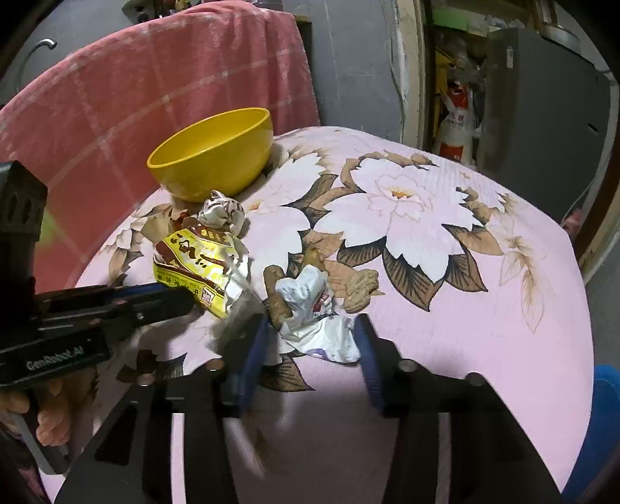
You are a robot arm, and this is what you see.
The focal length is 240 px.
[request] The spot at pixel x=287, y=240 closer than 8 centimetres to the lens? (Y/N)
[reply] N
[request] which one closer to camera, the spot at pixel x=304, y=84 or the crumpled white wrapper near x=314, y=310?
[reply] the crumpled white wrapper near x=314, y=310
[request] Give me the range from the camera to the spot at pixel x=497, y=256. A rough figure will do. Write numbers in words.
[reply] eleven centimetres
